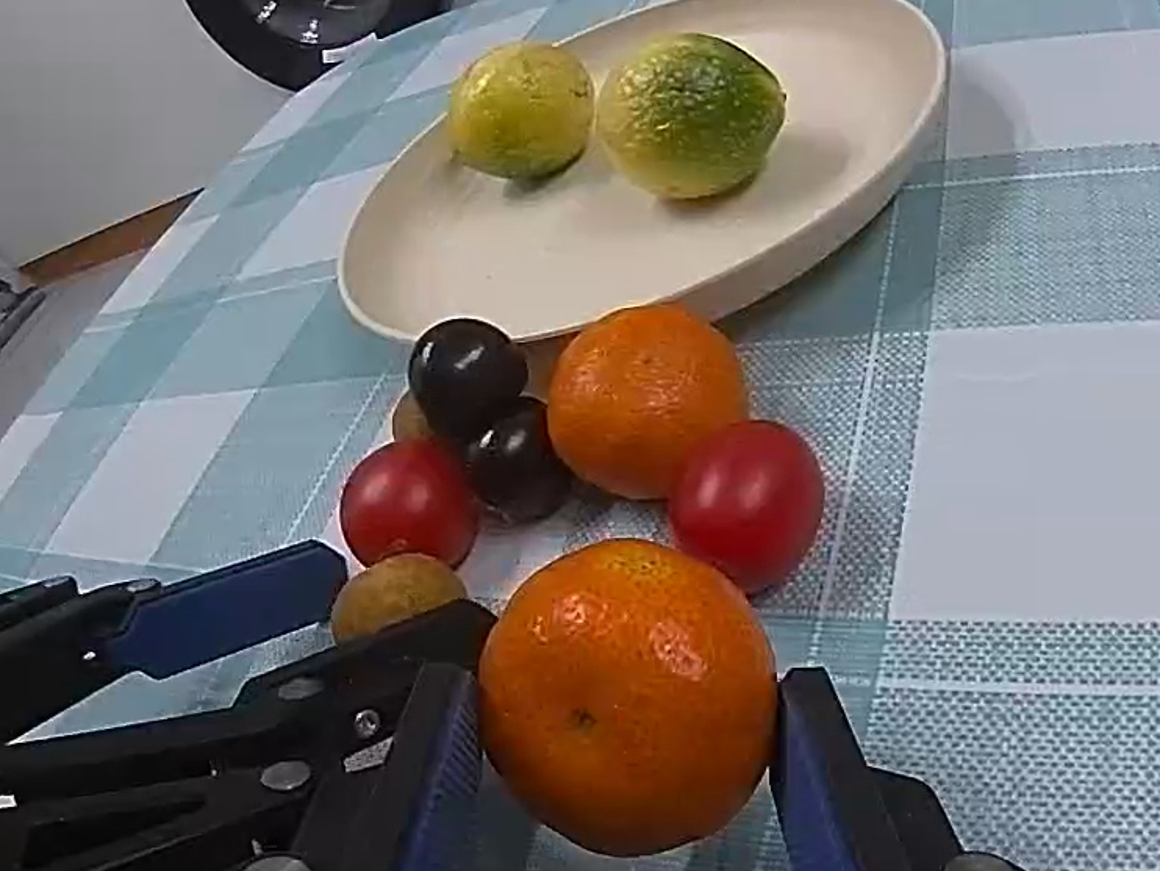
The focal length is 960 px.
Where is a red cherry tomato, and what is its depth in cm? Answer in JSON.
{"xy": [746, 494], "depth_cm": 16.6}
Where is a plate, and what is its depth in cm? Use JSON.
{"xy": [572, 247], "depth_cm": 28.7}
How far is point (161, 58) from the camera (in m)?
1.483
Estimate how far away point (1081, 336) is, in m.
0.190
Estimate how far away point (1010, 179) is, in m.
0.234
